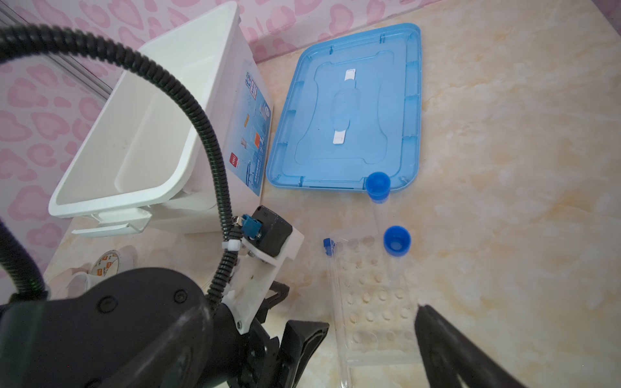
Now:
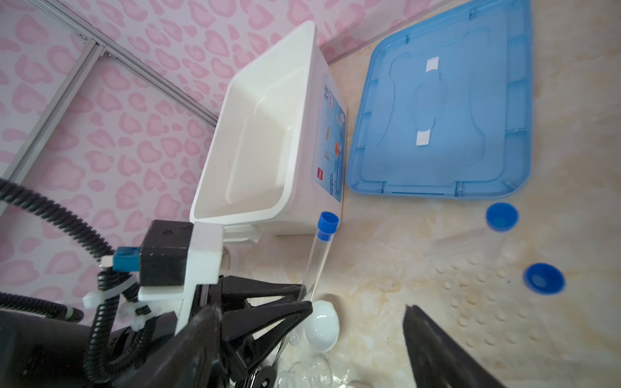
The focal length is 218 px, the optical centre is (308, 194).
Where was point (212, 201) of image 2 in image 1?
[91, 187]
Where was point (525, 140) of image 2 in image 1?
[415, 143]
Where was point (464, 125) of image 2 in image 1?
[372, 128]
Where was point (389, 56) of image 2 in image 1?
[315, 62]
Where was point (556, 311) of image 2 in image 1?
[434, 287]
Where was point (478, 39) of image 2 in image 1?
[385, 59]
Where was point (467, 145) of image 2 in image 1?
[373, 146]
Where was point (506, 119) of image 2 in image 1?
[402, 125]
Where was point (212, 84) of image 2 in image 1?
hidden
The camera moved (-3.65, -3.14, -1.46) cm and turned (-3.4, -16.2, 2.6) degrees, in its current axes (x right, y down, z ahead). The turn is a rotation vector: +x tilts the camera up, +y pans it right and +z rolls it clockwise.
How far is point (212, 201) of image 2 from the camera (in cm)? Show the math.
Same point in image 1: (91, 187)
Lens distortion: small
With the camera's turn undone = (91, 187) rotated by (3.4, 16.2, -2.6) degrees = (188, 183)
Parallax in x = 188 − 212 = -24 px
Pixels from centre = 188 − 308 = -120 px
Depth = (focal length × move right − pixels from centre × move ahead) ÷ parallax = (218 × (-3.65) − (-120) × (-1.46)) ÷ (-24) = (-795.7 − 175.2) ÷ (-24) = -970.9 ÷ (-24) = 40.5 cm
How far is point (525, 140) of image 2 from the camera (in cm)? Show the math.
Same point in image 1: (415, 143)
Lens distortion: small
With the camera's turn undone = (415, 143) rotated by (3.4, 16.2, -2.6) degrees = (506, 109)
Parallax in y = 109 − 140 = -31 px
Pixels from centre = 109 − 194 = -85 px
Depth = (focal length × move down − pixels from centre × move ahead) ÷ parallax = (218 × (-3.14) − (-85) × (-1.46)) ÷ (-31) = (-684.52 − 124.1) ÷ (-31) = -808.62 ÷ (-31) = 26.1 cm
